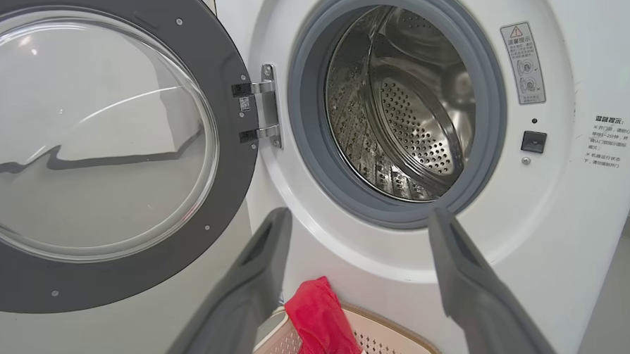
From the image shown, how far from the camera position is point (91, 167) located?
420 millimetres

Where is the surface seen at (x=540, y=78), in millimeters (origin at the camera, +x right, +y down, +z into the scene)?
(216, -95, 311)

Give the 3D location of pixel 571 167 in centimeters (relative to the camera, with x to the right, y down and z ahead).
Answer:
(24.3, -0.8, 30.7)

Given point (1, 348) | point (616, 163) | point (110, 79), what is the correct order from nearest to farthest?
point (616, 163)
point (110, 79)
point (1, 348)

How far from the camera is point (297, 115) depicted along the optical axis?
546mm

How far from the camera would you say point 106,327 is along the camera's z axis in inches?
30.55

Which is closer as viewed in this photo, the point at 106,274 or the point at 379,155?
the point at 106,274

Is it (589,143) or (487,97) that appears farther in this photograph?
(487,97)

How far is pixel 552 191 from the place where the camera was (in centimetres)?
33.4

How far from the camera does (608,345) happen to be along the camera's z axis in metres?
0.60

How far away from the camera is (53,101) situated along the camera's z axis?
379mm

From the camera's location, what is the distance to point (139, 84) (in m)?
0.42

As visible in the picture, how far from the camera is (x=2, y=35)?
34.5cm

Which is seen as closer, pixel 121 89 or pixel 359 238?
pixel 121 89

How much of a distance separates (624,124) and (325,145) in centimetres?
40.5

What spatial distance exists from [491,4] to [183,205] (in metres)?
0.45

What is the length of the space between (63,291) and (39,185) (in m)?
0.14

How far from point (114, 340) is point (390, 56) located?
2.676ft

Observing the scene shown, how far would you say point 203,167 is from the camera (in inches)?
20.04

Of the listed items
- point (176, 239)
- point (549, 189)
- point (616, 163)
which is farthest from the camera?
point (176, 239)

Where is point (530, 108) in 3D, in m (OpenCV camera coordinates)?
(0.215, -0.069, 0.327)

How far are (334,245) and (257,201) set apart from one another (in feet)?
0.60

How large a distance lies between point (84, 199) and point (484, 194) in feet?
1.53
